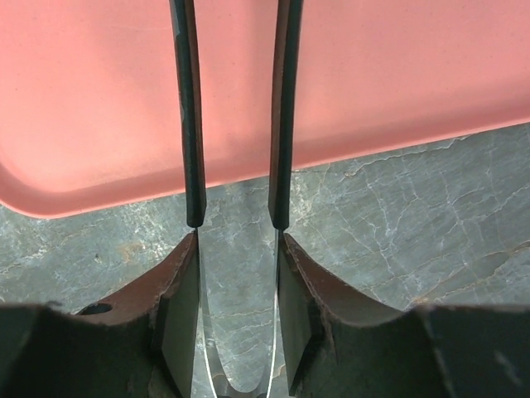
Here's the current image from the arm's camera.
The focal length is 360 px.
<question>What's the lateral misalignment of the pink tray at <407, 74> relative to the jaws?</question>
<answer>right by 7.8 cm</answer>
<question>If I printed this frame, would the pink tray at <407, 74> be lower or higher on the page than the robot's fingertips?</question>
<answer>higher</answer>
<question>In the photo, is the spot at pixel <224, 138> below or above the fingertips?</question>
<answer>above</answer>
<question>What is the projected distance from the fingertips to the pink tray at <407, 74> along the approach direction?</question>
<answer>6.9 cm</answer>
